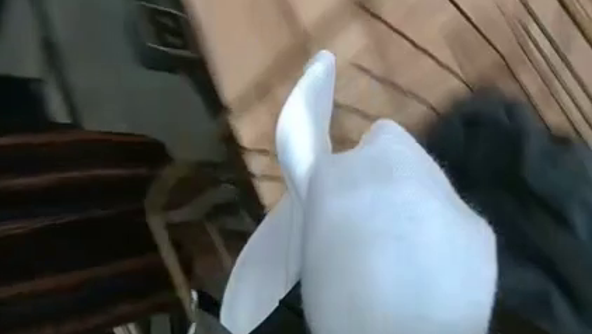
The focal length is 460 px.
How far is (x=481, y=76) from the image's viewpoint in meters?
0.270

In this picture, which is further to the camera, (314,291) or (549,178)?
(549,178)

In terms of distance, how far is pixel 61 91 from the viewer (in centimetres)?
231.7

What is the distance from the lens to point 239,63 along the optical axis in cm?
38.9

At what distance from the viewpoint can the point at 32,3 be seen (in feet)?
7.959

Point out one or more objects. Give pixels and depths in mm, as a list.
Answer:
- dark grey garment (578, 239): 161 mm

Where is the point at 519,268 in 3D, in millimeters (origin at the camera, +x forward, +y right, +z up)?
(175, 90, -41)

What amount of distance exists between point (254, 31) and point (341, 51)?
0.281 ft

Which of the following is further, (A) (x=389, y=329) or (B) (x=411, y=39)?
(B) (x=411, y=39)

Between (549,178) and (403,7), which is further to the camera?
(403,7)

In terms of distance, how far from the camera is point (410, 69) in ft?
0.978

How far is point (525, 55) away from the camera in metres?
0.255

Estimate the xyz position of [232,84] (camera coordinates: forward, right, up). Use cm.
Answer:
(39.5, -5.3, 6.9)

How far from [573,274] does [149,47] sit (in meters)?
0.330

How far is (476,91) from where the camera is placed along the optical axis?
10.73 inches

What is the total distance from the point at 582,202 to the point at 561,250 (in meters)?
0.020

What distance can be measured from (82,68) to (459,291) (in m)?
2.405

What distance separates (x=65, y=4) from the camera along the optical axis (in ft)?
7.385
